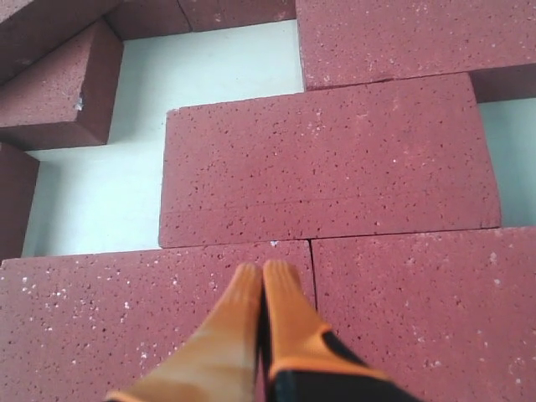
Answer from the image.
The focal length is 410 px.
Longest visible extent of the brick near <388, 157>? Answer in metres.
roughly 0.233 metres
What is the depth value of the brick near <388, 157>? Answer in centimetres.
roughly 29.5 centimetres
